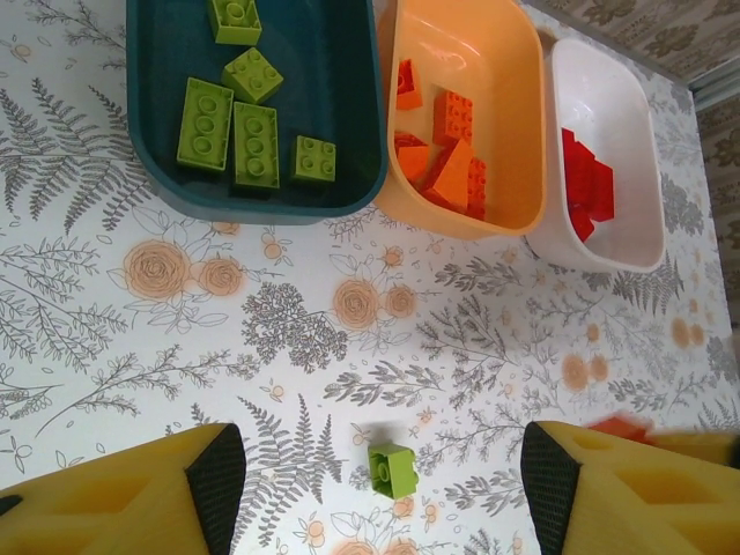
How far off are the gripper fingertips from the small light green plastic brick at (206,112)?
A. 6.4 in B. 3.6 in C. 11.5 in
C. 11.5 in

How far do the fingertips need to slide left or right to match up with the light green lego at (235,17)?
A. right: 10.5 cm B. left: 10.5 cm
B. left: 10.5 cm

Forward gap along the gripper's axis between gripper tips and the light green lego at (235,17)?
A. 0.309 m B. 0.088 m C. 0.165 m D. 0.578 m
A. 0.309 m

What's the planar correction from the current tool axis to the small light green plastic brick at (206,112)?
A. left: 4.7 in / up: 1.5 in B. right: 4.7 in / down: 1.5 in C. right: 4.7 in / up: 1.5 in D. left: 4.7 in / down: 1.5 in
A. left: 4.7 in / up: 1.5 in

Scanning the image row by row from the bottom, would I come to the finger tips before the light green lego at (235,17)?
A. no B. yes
B. yes

